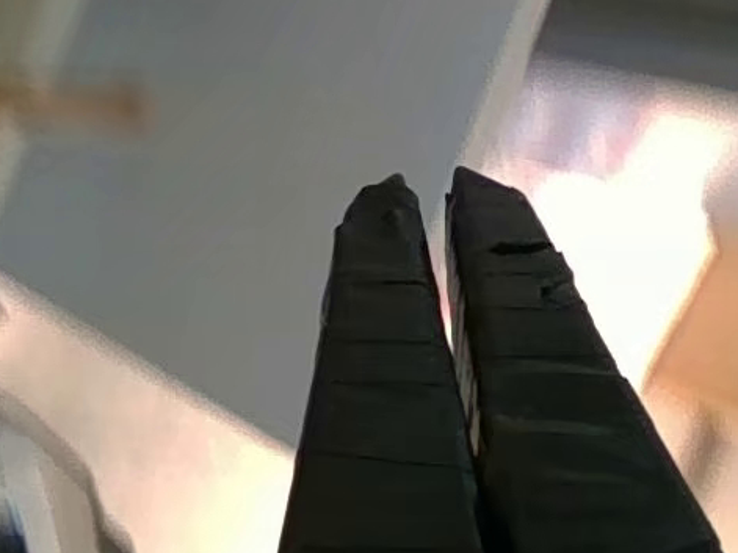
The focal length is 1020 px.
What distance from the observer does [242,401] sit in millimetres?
417

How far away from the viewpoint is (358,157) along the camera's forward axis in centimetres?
40.9

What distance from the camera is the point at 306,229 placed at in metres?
0.423

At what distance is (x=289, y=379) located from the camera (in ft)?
1.346
